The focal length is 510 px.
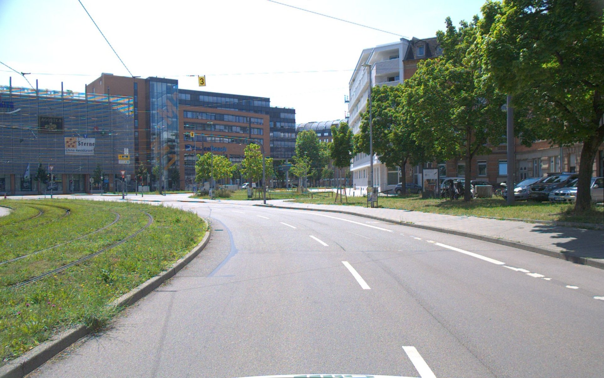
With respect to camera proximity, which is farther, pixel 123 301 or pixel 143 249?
pixel 143 249

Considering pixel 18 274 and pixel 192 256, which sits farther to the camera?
pixel 192 256

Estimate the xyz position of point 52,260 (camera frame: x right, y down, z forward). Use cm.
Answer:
(-460, 129, 917)

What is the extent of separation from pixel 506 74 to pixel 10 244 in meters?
13.5

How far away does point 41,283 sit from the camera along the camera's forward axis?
6.42 meters

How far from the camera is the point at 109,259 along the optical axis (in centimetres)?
879

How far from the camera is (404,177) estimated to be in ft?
215

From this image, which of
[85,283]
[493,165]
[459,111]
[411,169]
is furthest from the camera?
[411,169]

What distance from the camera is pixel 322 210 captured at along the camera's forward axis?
33311 mm

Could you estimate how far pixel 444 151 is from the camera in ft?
114

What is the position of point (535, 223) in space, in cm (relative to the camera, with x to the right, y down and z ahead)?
(802, 125, 1781)

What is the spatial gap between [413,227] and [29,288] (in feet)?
52.8

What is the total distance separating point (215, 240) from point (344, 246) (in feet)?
12.8

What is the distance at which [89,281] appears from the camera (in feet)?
22.9

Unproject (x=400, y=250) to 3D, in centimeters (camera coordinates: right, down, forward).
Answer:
(234, 154, 1263)

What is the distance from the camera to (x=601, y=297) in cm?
734

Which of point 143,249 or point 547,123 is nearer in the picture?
point 143,249

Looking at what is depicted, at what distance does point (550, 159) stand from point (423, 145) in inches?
926

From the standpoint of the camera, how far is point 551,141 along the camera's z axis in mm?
18154

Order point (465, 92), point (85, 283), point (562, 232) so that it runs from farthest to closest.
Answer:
point (465, 92) > point (562, 232) > point (85, 283)

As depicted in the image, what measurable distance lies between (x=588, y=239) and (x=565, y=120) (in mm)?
5588

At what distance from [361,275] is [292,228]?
10.8 metres

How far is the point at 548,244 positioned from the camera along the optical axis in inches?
510
